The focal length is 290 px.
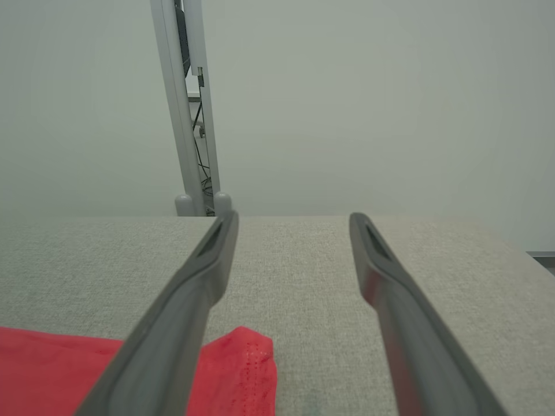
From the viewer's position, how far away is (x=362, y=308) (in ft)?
0.704

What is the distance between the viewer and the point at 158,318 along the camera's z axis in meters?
0.067

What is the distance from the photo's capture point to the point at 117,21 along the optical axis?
484 millimetres

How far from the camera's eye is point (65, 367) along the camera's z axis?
6.69 inches

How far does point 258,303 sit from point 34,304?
6.70 inches

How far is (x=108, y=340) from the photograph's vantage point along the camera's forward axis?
189 millimetres

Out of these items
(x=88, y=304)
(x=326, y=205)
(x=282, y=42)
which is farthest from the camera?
(x=326, y=205)

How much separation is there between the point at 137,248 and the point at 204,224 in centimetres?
7.7

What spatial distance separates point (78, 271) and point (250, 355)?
0.618 feet

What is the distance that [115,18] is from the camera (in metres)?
0.482

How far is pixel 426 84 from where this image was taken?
0.517 m

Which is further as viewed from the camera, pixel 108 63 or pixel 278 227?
pixel 108 63

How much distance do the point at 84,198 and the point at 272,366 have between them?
659 mm

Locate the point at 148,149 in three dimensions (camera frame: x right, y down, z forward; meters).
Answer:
(-0.265, -0.120, 0.596)

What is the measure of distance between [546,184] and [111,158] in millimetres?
974

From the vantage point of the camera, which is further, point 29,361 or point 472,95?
point 472,95

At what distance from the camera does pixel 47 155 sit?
60.0 cm

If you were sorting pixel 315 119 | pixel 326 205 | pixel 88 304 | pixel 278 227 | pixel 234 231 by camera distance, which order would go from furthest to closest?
1. pixel 326 205
2. pixel 315 119
3. pixel 278 227
4. pixel 88 304
5. pixel 234 231

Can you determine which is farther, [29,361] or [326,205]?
[326,205]

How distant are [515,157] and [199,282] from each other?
0.752 metres

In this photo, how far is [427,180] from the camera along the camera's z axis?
61.7cm

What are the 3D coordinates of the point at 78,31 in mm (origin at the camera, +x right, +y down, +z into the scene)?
(-343, -304, 491)

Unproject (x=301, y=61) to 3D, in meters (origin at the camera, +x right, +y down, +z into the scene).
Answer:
(0.044, -0.270, 0.513)
